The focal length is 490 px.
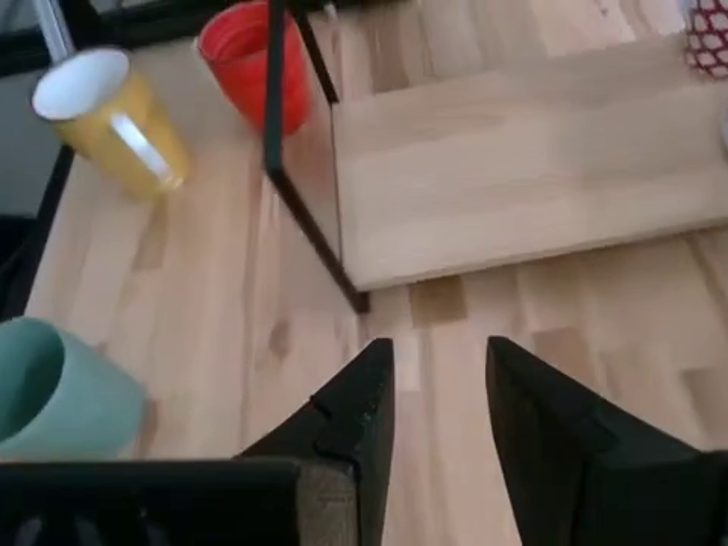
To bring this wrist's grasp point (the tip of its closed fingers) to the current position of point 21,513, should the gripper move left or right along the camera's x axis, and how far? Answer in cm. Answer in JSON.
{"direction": "left", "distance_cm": 4.3}

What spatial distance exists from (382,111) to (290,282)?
0.572 feet

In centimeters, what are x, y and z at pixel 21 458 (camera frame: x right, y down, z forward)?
(-21.1, 11.5, 31.7)

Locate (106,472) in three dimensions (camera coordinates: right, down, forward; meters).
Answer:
(-0.018, 0.014, 0.036)

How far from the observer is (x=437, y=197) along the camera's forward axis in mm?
386

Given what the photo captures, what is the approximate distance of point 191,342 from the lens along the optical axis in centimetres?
42.3

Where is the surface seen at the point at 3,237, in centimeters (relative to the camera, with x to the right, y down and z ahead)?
(-39.3, -3.9, 56.3)

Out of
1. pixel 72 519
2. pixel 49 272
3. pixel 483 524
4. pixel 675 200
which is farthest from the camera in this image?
pixel 49 272

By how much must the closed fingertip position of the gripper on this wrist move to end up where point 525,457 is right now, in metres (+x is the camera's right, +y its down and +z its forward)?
(0.009, 0.012, -0.028)

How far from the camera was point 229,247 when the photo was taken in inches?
18.31

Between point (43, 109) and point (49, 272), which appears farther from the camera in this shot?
point (49, 272)

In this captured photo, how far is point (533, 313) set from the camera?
14.57 inches

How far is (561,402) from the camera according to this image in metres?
0.07

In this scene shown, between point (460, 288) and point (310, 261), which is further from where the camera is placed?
point (310, 261)

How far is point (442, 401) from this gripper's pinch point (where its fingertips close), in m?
0.26

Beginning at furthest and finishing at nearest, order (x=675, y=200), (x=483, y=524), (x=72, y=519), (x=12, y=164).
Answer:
1. (x=12, y=164)
2. (x=675, y=200)
3. (x=483, y=524)
4. (x=72, y=519)

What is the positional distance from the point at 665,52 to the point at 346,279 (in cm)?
34.1

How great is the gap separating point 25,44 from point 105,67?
34.8 centimetres

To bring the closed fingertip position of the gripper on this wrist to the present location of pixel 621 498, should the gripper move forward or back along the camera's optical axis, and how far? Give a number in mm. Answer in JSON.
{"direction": "back", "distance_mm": 55}

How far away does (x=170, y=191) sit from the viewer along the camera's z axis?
1.696ft

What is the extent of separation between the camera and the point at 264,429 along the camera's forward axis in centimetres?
37.2

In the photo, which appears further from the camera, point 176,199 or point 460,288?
point 176,199

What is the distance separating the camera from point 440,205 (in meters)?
0.38

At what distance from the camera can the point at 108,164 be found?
1.520ft

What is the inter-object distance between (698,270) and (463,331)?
0.18m

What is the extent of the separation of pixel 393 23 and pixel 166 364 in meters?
0.45

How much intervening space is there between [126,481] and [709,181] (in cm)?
41.5
